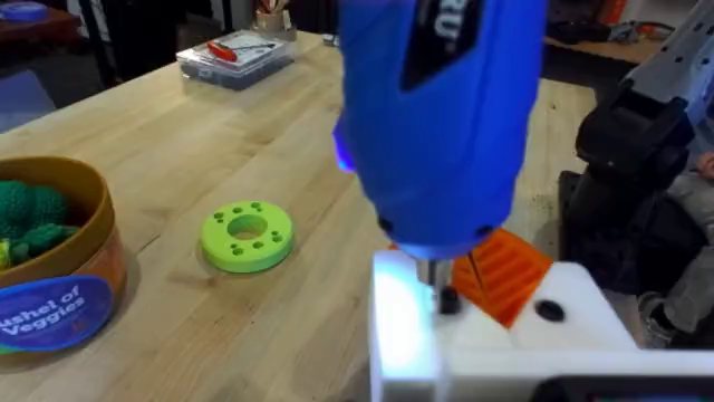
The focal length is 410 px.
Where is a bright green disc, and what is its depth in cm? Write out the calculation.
Pixel: (247, 232)
Edge pixels: (201, 236), (292, 236)
Size in pixels = 292 - 201 = 91 px
Real size: about 8.5 cm
Depth = focal length * real size / size in pixels = 410 * 8.5 / 91 = 38.3 cm
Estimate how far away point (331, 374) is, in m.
0.303
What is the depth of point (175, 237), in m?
0.404
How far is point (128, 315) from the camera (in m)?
0.329
